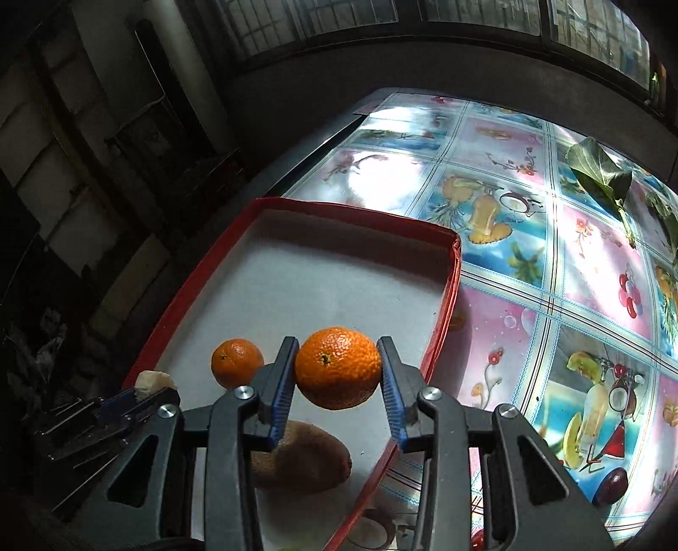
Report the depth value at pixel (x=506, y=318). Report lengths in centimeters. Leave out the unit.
15.0

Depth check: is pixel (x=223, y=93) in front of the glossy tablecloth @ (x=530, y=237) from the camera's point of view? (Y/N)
N

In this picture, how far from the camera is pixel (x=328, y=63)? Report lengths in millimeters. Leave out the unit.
982

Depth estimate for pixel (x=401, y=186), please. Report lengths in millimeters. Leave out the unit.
253

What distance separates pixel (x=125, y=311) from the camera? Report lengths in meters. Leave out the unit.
1.184

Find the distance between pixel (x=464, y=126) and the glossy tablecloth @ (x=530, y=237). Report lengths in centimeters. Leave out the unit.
22.0

